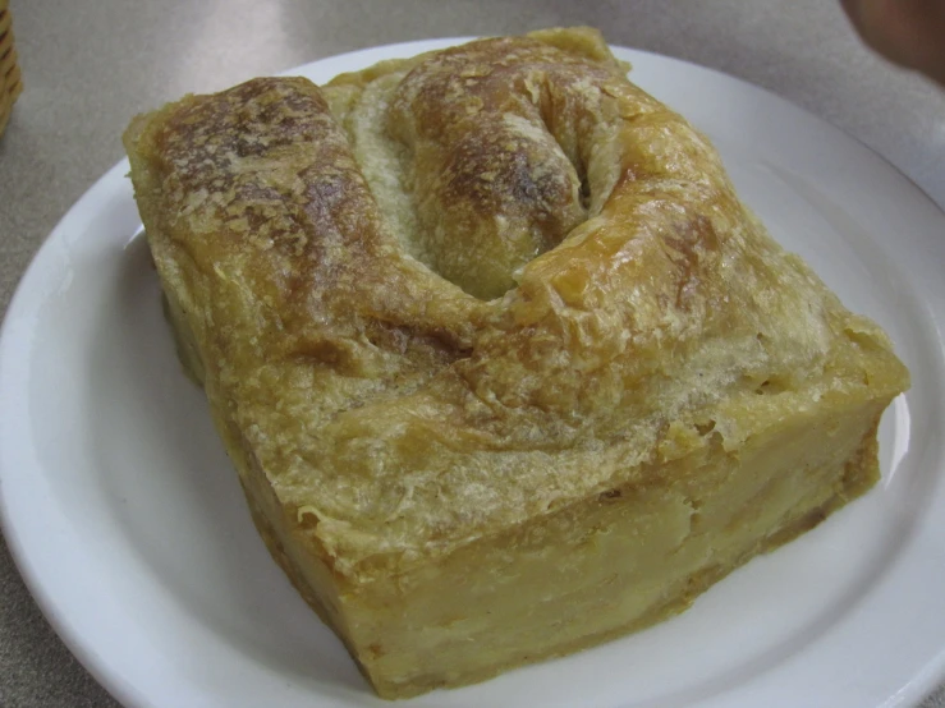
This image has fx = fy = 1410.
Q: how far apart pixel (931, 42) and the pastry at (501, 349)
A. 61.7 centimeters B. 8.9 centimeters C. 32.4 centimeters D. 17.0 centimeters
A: B
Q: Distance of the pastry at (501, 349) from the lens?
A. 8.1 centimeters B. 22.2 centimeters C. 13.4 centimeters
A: B
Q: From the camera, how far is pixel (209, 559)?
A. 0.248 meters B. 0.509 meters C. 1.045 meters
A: A
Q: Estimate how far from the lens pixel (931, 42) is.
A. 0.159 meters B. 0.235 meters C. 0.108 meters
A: B
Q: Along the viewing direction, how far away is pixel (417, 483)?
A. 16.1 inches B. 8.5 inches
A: B
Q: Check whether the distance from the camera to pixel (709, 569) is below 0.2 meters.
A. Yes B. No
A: B
